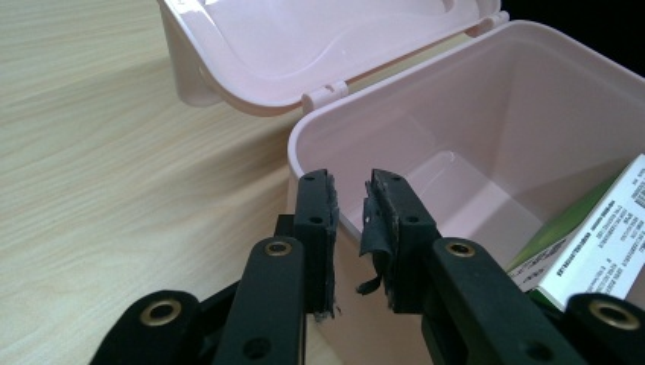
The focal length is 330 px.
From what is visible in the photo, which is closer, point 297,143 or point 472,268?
point 472,268

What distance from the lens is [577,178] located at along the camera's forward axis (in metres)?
0.241

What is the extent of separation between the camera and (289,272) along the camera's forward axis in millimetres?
64

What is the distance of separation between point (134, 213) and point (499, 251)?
275 mm

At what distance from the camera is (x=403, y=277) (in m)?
0.078

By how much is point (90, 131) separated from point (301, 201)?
26.3 centimetres

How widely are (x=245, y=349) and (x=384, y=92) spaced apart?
0.133m

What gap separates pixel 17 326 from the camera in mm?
183

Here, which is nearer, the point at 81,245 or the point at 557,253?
the point at 557,253

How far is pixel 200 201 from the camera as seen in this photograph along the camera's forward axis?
0.246 metres

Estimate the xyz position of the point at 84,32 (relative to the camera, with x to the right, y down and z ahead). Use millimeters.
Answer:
(-248, -156, 342)

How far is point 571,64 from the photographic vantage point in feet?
0.702

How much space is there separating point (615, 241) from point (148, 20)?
0.452 m

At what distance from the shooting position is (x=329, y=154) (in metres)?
0.161

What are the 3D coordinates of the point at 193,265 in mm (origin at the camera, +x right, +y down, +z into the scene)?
(-84, 55, 218)

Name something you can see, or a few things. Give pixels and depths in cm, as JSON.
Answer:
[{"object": "carton", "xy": [609, 228], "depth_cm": 16.4}]

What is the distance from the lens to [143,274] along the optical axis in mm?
209

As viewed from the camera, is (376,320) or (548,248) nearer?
(376,320)
